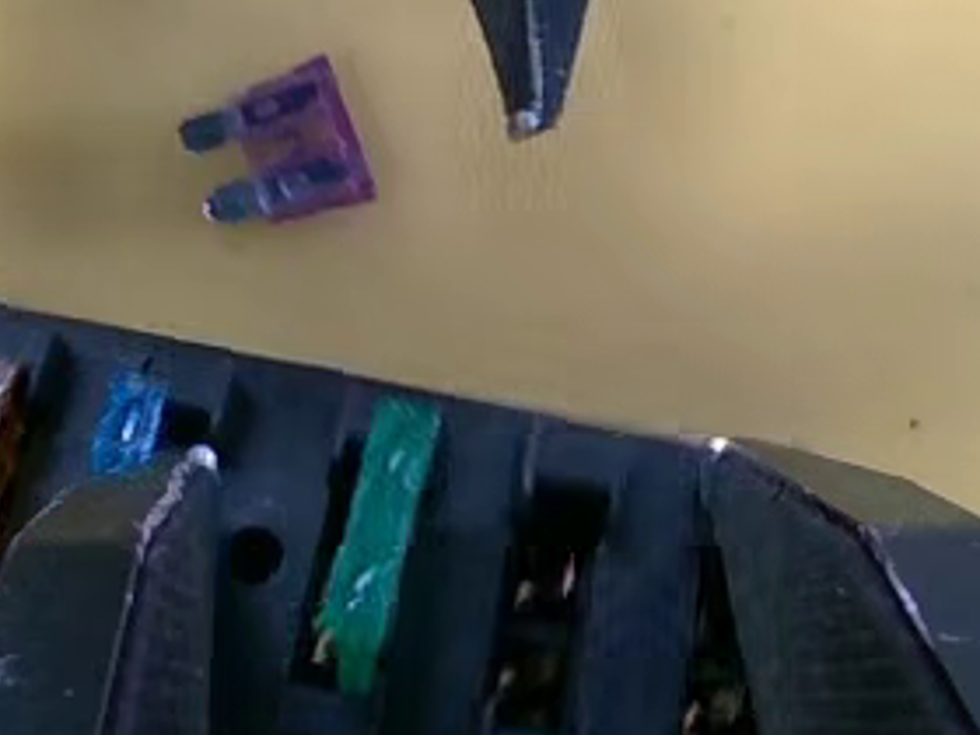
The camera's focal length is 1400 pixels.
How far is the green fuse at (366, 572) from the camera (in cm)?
11.8
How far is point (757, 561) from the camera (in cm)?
9.6
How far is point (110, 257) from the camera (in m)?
0.15
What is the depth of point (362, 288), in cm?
15.2
